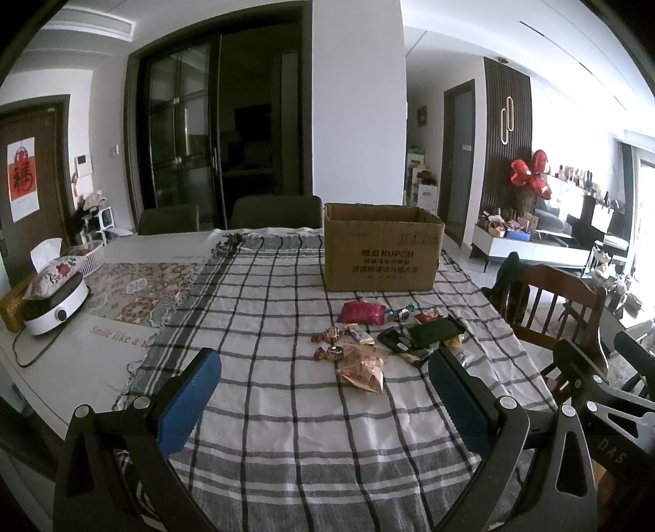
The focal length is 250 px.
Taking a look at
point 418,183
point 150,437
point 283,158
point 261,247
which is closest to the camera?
point 150,437

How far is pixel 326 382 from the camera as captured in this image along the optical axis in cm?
31.5

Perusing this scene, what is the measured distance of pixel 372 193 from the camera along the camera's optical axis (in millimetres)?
1555

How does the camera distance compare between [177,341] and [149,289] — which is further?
[149,289]

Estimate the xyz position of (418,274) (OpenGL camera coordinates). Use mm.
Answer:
(190, 8, -488)

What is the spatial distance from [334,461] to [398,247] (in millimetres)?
373

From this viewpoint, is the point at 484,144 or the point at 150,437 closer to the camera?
the point at 150,437

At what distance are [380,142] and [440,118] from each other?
253.8 centimetres

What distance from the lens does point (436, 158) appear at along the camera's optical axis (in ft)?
10.818

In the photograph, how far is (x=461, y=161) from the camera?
2.660 metres

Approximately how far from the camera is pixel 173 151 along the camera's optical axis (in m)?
1.521

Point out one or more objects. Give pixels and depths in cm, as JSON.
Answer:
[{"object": "snacks", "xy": [396, 342], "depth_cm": 36.6}, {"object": "checked cloth", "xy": [286, 429], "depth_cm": 24.8}, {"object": "open cardboard box", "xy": [382, 249], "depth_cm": 46.1}]

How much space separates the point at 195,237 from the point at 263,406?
2.568 feet

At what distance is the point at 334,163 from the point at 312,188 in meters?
0.214

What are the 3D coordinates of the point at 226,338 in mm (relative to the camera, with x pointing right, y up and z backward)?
(-163, -99, -386)

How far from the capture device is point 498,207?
2.188 m

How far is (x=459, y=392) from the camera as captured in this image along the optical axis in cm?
7.7

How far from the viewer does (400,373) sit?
322 millimetres
